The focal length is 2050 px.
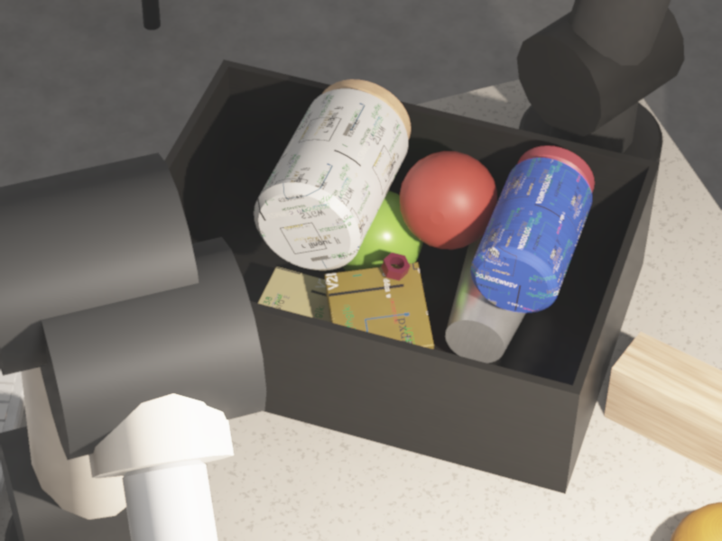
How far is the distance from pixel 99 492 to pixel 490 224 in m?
0.41

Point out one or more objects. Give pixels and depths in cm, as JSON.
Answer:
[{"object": "nut", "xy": [398, 261], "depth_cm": 166.0}]

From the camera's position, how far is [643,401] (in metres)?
1.60

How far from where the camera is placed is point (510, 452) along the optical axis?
1572 millimetres

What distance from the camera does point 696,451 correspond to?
1.60 metres

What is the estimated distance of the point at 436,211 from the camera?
163.7cm

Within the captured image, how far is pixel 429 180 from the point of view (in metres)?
1.64

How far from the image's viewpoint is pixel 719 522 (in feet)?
4.84

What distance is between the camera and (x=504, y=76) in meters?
3.23

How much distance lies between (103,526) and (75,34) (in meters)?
1.96

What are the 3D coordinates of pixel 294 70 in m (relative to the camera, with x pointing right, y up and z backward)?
(-0.105, 0.315, -3.234)

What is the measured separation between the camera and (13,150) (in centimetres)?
310.2

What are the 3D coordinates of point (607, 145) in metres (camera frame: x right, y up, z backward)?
(0.214, 0.108, -1.780)

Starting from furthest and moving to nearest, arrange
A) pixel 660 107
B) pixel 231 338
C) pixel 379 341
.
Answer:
pixel 660 107 > pixel 379 341 > pixel 231 338

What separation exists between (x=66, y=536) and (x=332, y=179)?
1.161 ft

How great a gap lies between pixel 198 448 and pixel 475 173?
21.49 inches

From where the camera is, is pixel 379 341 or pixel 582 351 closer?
pixel 379 341

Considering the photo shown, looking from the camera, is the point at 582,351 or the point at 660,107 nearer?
the point at 582,351
